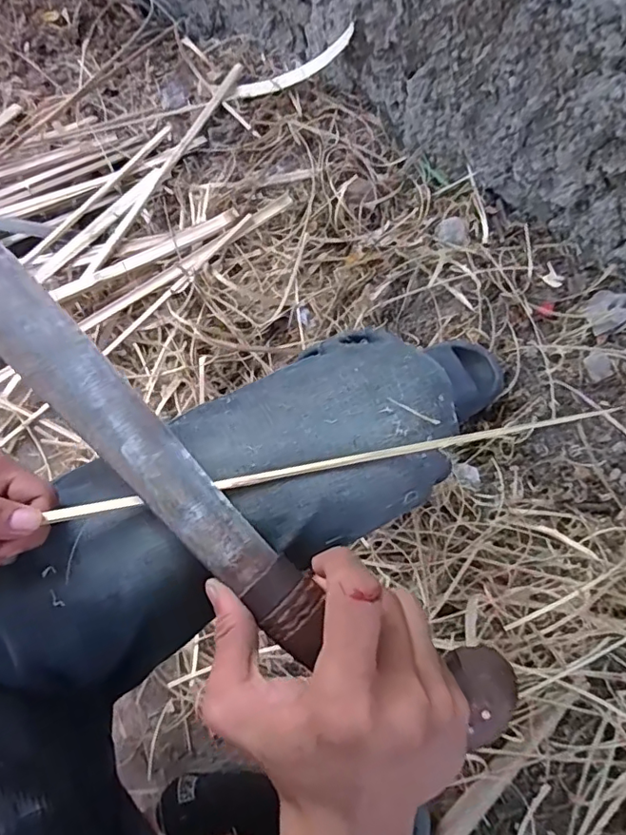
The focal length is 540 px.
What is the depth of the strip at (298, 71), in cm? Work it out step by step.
Opposite edges: (229, 98), (354, 28)
Physical size ≈ 26.2 cm
Apparent size = sqrt((354 - 229)^2 + (98 - 28)^2) = 143 px
Depth = focal length * physical size / apparent size = 540 * 26.2 / 143 = 98.9 cm
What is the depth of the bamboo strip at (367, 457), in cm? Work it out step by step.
Opposite edges: (44, 519), (618, 410)
Physical size ≈ 30.9 cm
Apparent size = sqrt((618 - 44)^2 + (519 - 410)^2) = 584 px
Depth = focal length * physical size / apparent size = 540 * 30.9 / 584 = 28.6 cm
